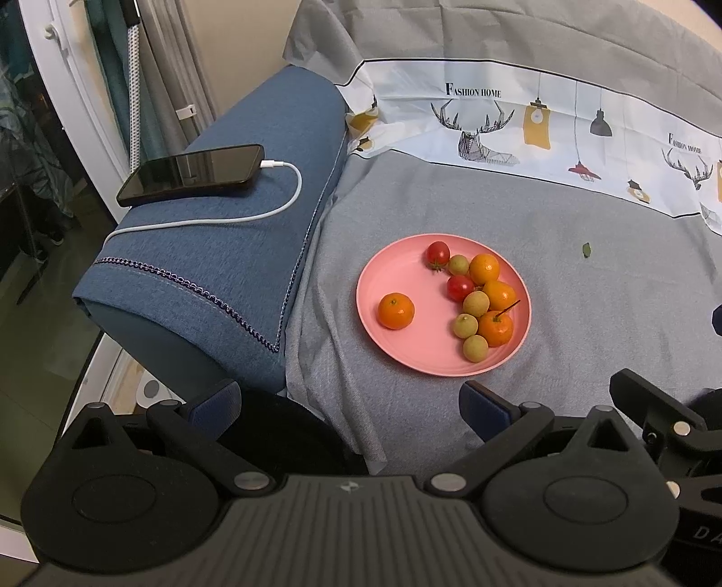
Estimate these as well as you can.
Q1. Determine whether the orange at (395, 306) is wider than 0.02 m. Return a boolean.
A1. True

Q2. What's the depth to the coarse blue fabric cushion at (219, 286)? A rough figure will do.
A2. 0.25 m

